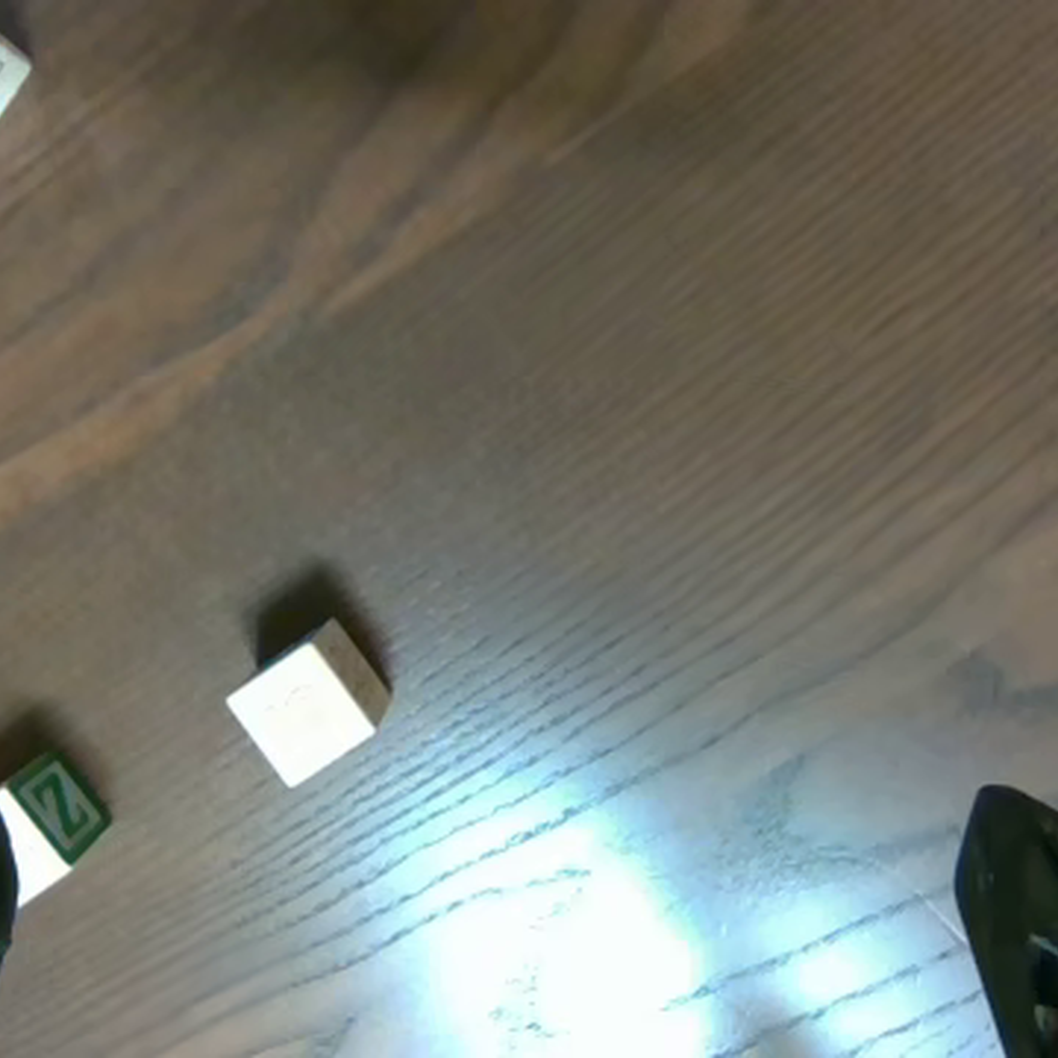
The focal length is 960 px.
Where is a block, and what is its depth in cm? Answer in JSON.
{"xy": [310, 706], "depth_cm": 25.4}
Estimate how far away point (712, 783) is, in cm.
28.1
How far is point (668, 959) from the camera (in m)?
0.288
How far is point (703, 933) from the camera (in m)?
0.287
